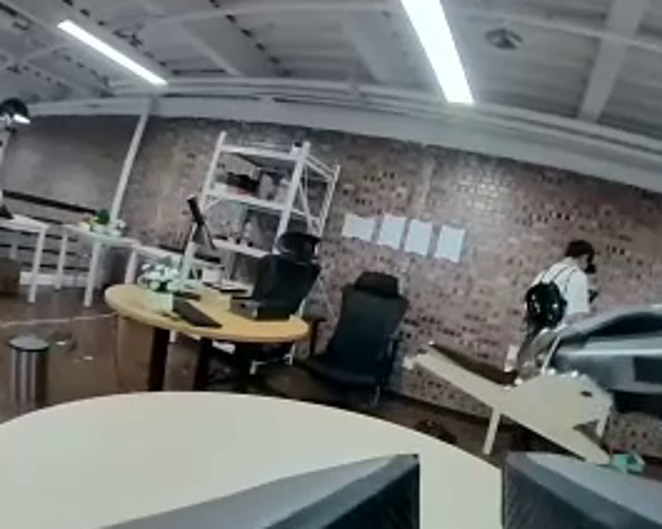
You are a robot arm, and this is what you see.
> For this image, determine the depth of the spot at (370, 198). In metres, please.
2.88 m.
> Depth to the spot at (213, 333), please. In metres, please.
1.36 m.
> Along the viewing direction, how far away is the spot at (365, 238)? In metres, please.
2.86 m.
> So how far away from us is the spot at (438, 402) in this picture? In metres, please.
2.51 m.
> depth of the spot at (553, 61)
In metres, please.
1.74 m.
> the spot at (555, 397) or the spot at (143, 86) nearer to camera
The spot at (555, 397).
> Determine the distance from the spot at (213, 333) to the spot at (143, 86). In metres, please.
3.61 m.
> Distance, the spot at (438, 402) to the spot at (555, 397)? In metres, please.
2.61 m.
